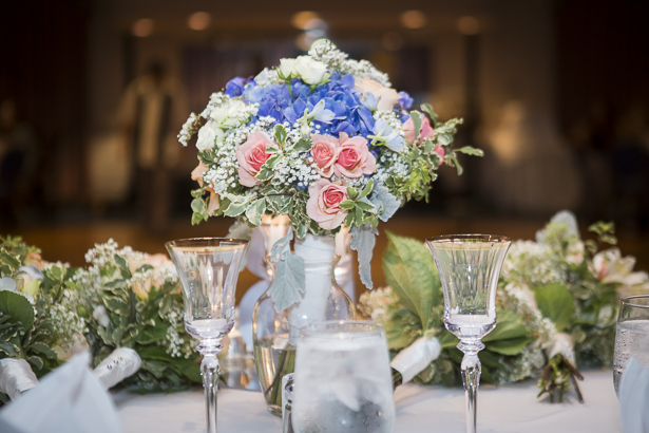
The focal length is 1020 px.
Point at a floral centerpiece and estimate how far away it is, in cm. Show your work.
Pixel: (316, 153)
Opposite edges: (197, 166), (478, 151)
Apparent size = sqrt((478 - 197)^2 + (166 - 151)^2) = 281 px
True size ≈ 27.0 cm
Distance from the camera = focal length * true size / apparent size = 1020 * 27.0 / 281 = 98.0 cm
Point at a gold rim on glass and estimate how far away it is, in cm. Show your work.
Pixel: (207, 243)
Opposite edges: (165, 244), (247, 243)
Apparent size = sqrt((247 - 165)^2 + (244 - 243)^2) = 82 px
True size ≈ 7.5 cm
Distance from the camera = focal length * true size / apparent size = 1020 * 7.5 / 82 = 93.3 cm
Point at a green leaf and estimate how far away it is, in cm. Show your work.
Pixel: (412, 276)
Opposite edges: (389, 232), (427, 327)
Apparent size = sqrt((427 - 389)^2 + (327 - 232)^2) = 102 px
True size ≈ 10.9 cm
Distance from the camera = focal length * true size / apparent size = 1020 * 10.9 / 102 = 109.0 cm
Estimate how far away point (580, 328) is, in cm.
116.6
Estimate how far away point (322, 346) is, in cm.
81.6
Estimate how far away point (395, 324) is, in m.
1.122
